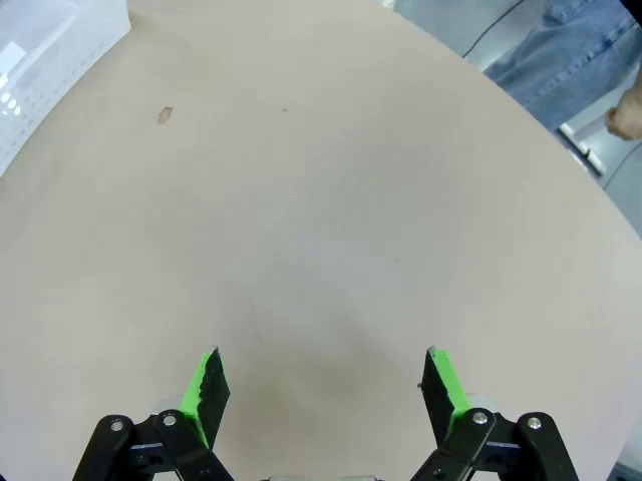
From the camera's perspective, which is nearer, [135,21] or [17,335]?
[17,335]

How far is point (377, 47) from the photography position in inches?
11.94

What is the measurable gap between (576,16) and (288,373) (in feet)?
2.138

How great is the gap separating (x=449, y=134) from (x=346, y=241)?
0.453 ft

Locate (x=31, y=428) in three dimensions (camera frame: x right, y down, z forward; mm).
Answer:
(-235, 141, 201)

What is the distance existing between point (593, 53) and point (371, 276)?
21.66 inches

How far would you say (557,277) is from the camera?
0.955 ft

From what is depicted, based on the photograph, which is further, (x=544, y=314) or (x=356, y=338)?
(x=544, y=314)

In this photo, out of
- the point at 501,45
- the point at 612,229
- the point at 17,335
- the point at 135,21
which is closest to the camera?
the point at 17,335

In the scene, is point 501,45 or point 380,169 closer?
point 380,169

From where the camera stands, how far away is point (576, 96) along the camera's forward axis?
48.3 cm

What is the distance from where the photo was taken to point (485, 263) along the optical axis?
0.280m

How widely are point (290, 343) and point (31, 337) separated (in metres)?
0.208

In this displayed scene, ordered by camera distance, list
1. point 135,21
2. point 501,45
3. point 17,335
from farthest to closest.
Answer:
point 501,45 → point 135,21 → point 17,335

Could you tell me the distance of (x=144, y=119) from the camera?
25.9cm

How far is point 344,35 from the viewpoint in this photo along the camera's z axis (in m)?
0.300

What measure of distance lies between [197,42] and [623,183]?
177.0cm

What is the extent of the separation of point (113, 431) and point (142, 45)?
326 millimetres

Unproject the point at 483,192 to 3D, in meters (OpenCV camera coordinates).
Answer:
(0.138, -0.053, 0.292)

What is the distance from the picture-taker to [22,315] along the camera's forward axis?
0.713ft

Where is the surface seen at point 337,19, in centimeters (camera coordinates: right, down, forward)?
(1.4, -22.8, 30.4)

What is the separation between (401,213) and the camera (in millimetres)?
276

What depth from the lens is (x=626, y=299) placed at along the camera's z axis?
1.003 ft
